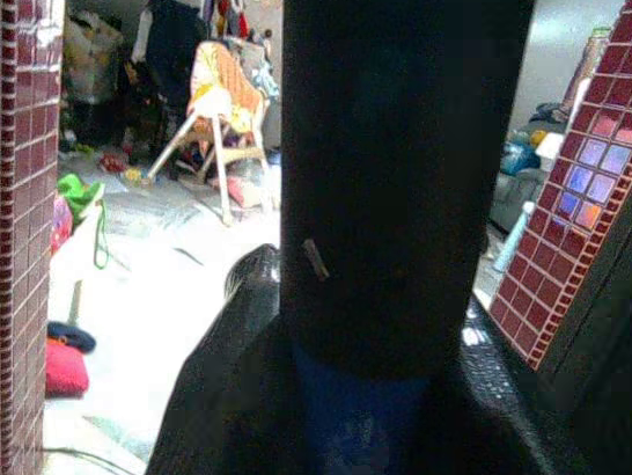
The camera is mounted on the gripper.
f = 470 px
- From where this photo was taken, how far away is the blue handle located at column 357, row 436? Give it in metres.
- ~0.063 metres
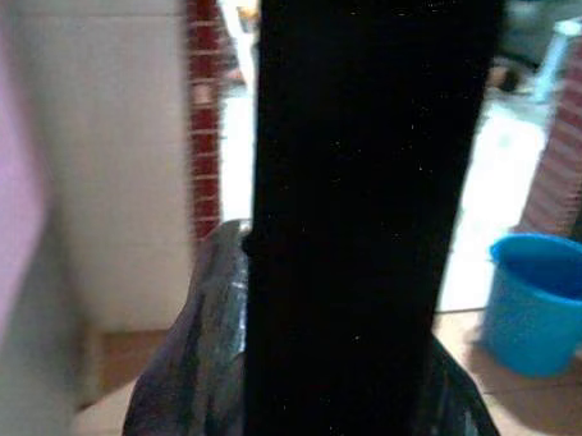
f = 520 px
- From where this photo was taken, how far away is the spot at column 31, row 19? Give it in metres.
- ~0.846 metres
